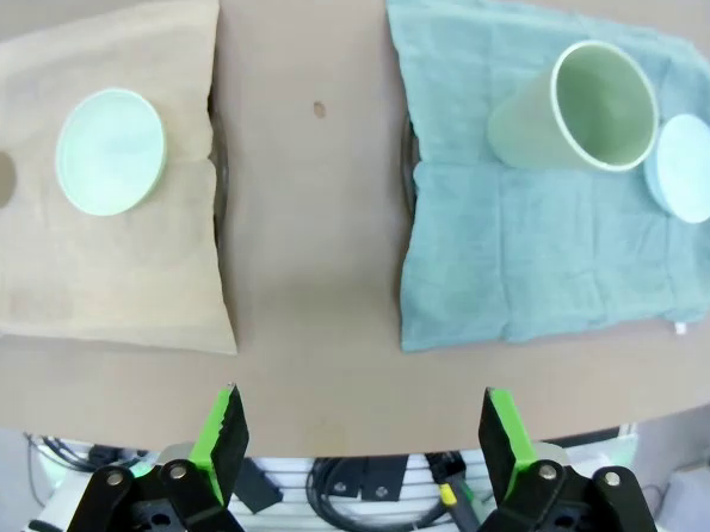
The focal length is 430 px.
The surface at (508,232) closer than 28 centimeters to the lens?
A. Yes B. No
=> B
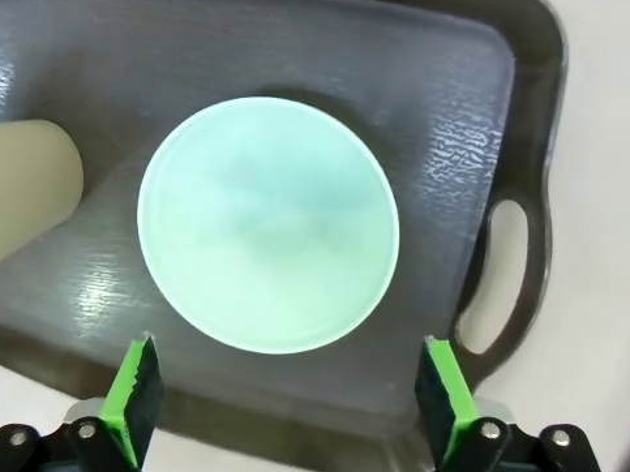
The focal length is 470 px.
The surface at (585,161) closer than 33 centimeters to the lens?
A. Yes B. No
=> A
